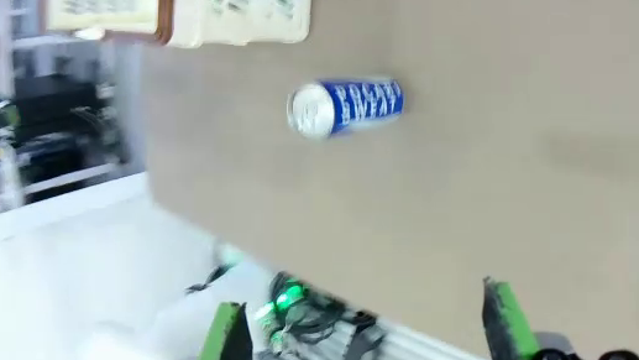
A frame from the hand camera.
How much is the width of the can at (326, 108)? 4.6 centimeters
